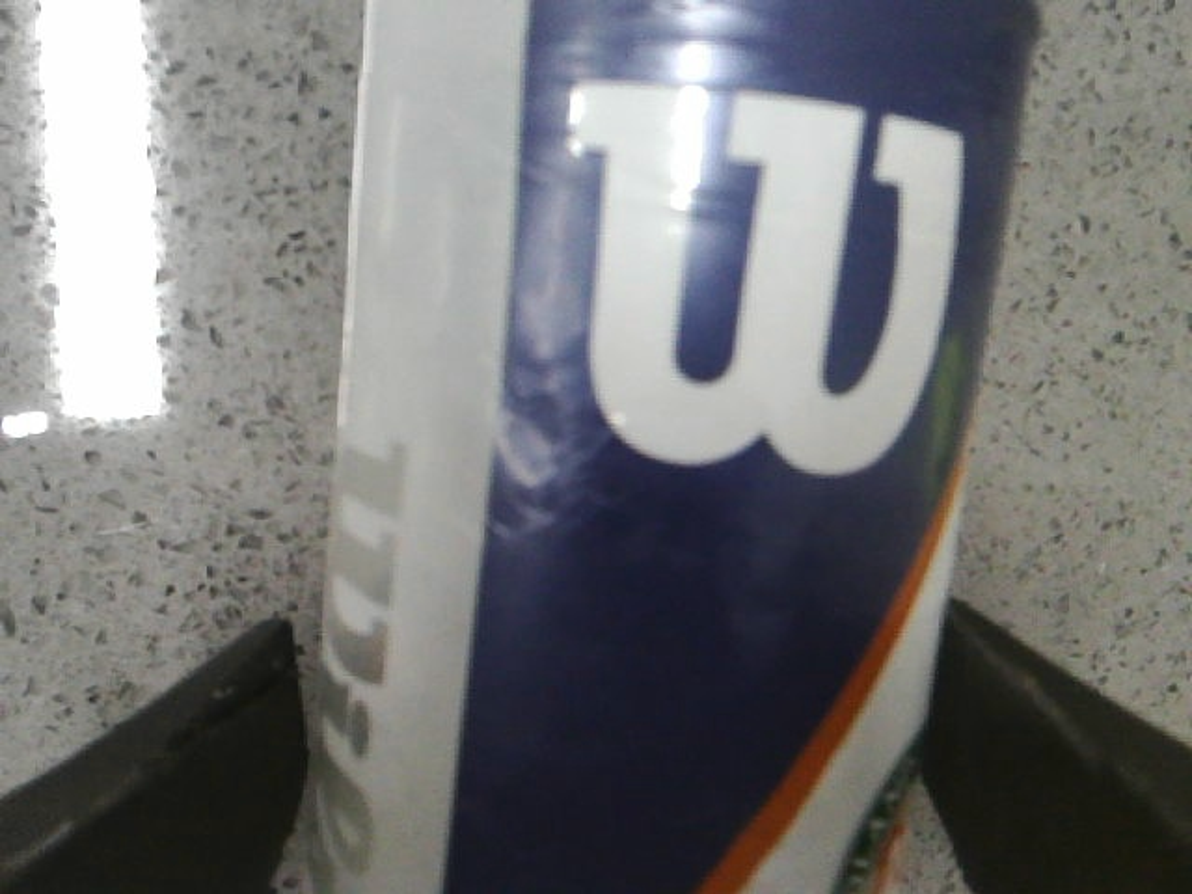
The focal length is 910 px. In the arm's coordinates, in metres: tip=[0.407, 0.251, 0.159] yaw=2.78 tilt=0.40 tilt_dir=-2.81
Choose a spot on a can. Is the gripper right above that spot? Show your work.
Can: at (673, 256)
Spot straight below the gripper: (608, 675)
Error right in the image ≈ -0.007 m (measured parallel to the ground, though from here the point appears right of the landing spot)
Error up in the image ≈ 0.050 m
Image right, in the arm's axes = (cos(yaw), sin(yaw)) = (cos(2.78), sin(2.78)) = (-0.935, 0.354)
Image up, in the arm's axes = (-sin(yaw), cos(yaw)) = (-0.354, -0.935)
Move = error right × image right + error up × image up = -0.007 × (-0.935, 0.354) + 0.050 × (-0.354, -0.935) = (-0.011, -0.049) m
Goal = tip + move = (0.407, 0.251) + (-0.011, -0.049) = (0.396, 0.202) m
Length of the move = √((-0.011)² + (-0.049)²) = 0.050 m
Lined up (within 0.02 m)? 0.050 ≥ 0.02, so no
